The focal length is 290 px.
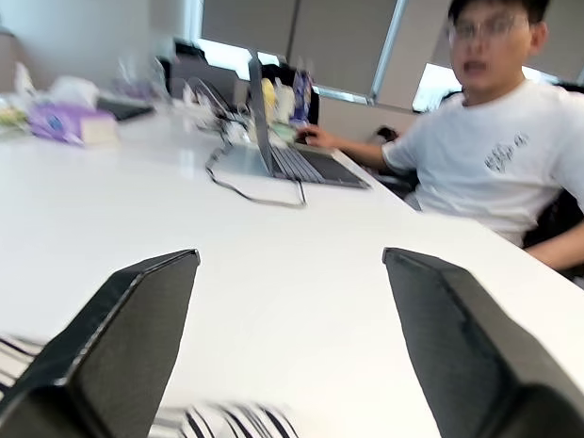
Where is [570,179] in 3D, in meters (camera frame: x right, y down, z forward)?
(0.673, -0.095, 0.689)

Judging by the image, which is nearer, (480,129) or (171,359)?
(171,359)

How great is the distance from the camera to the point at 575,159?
675 mm

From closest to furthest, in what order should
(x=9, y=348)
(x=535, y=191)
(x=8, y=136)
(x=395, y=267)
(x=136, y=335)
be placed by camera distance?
(x=136, y=335) < (x=395, y=267) < (x=9, y=348) < (x=8, y=136) < (x=535, y=191)

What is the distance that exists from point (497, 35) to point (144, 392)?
0.946 m

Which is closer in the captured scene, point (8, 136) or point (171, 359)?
point (171, 359)

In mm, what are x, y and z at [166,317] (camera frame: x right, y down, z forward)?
(-35, 28, 79)

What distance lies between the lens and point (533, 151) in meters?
0.729

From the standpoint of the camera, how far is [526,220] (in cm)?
78.2

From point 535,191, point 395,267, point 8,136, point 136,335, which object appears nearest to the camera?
point 136,335

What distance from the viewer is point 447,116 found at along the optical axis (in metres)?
0.877

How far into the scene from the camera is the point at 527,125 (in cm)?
73.2

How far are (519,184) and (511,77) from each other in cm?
27.0

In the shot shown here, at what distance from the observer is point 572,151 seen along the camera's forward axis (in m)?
0.680

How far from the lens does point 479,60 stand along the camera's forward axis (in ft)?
2.417

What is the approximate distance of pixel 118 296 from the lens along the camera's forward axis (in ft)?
0.203

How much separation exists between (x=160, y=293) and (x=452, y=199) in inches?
36.62

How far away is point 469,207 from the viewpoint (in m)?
0.820

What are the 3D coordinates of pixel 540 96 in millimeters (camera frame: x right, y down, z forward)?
(621, -306, 728)

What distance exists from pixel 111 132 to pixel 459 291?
0.712m

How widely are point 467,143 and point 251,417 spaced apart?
90.4 centimetres

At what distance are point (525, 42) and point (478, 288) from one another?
920 millimetres

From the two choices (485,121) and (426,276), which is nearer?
(426,276)
